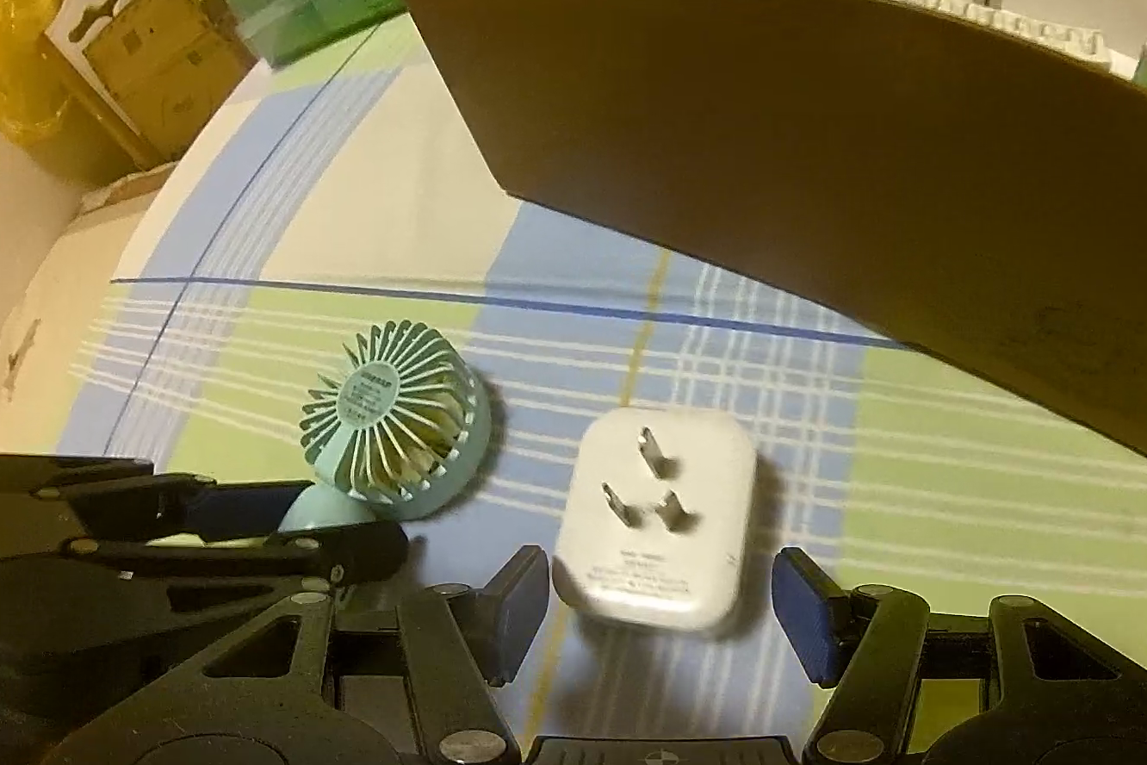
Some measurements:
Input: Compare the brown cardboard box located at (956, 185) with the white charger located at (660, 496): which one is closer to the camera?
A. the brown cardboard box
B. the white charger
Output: A.
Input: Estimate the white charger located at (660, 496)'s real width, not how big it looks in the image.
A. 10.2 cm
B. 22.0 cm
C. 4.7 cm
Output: C.
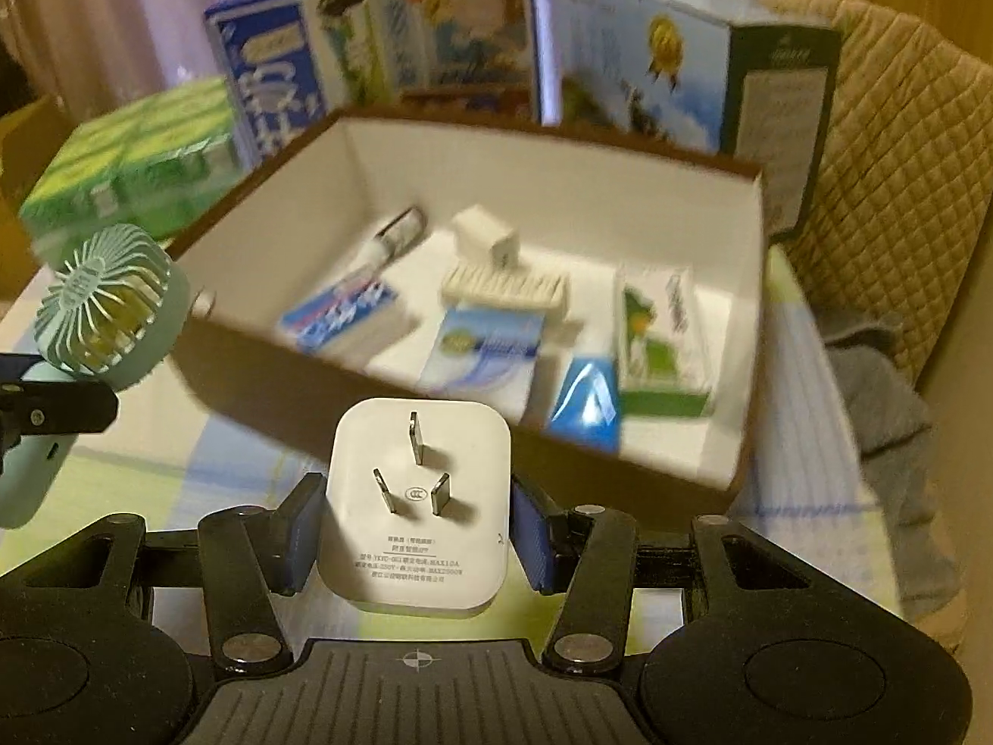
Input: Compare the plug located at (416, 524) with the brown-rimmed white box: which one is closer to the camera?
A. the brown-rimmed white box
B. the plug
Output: B.
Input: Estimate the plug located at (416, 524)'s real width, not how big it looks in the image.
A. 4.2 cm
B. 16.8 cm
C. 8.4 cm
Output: A.
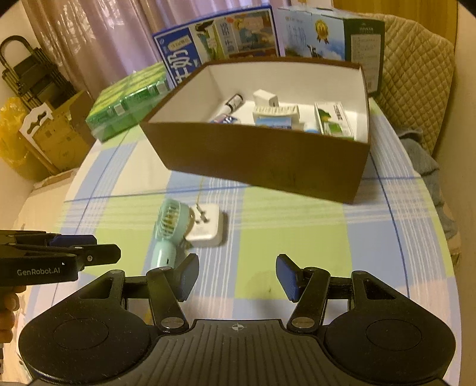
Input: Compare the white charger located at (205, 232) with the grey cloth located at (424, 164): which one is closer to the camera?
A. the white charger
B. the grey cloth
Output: A.
